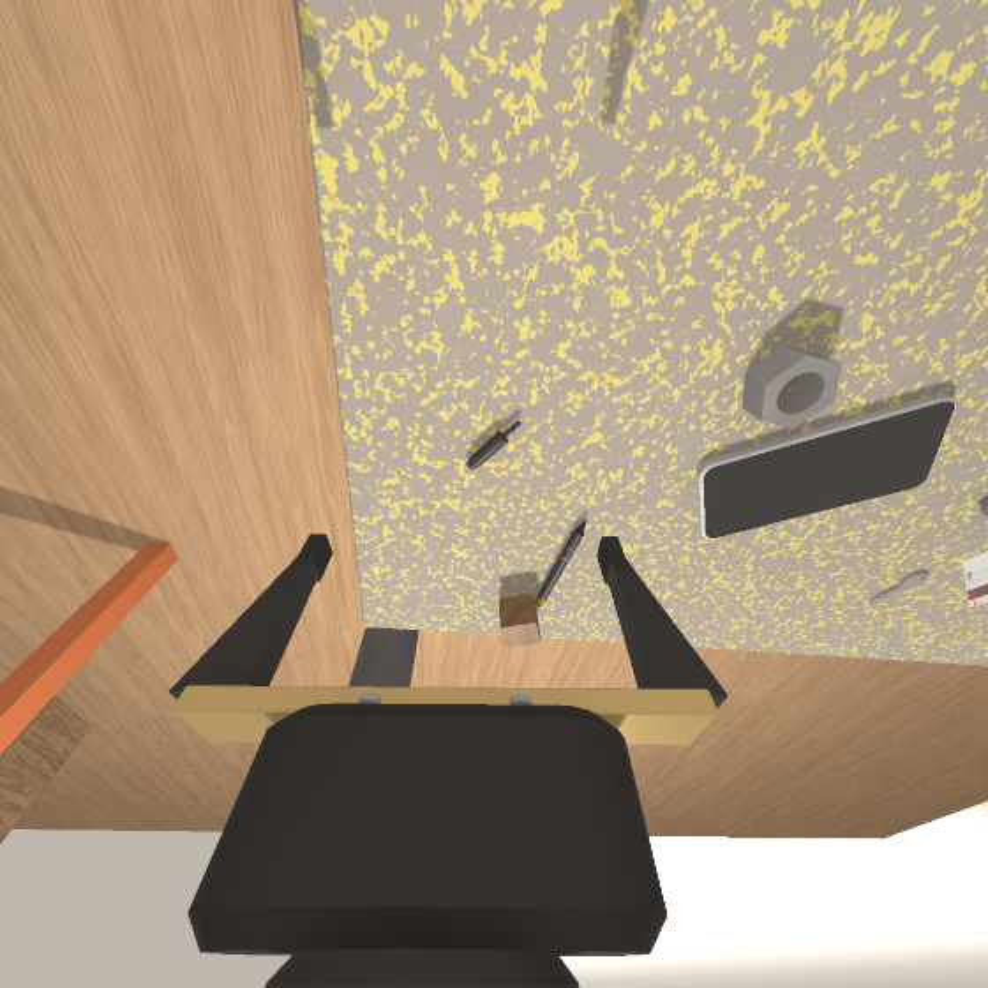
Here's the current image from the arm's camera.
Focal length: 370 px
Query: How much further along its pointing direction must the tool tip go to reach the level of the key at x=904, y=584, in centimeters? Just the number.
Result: 11.3
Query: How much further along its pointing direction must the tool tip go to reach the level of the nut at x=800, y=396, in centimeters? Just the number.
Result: 11.0
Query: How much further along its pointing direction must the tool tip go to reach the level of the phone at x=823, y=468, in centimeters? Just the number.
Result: 11.0
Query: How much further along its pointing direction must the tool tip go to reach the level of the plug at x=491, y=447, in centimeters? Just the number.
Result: 10.5
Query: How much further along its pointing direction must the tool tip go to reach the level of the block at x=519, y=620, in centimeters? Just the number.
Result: 8.3
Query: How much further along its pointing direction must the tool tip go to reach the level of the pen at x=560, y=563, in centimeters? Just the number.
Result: 10.3
